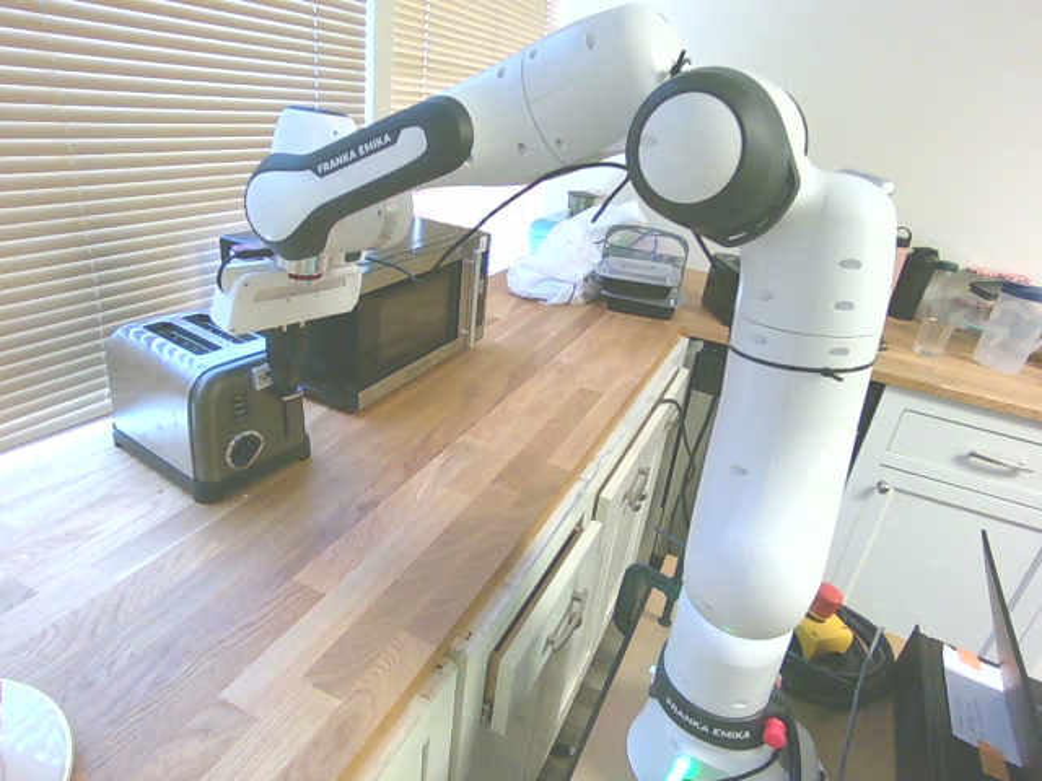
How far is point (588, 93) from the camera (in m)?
0.49
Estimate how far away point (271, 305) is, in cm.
76.2
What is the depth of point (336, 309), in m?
0.86
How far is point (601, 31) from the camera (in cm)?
48.2
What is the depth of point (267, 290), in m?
0.75
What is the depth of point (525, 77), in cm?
51.4
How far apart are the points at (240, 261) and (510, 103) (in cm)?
36.8
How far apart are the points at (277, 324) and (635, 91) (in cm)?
51.4
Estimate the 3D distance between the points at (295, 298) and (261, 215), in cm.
19.3
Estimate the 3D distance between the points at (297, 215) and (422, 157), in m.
0.14
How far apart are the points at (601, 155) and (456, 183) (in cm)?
12.6
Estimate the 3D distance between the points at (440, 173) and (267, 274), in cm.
29.6
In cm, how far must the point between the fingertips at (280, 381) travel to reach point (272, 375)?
1.5
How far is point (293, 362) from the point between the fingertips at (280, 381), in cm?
3.6
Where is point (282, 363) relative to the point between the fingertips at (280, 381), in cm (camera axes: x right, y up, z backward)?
1.3, 2.3, 2.9
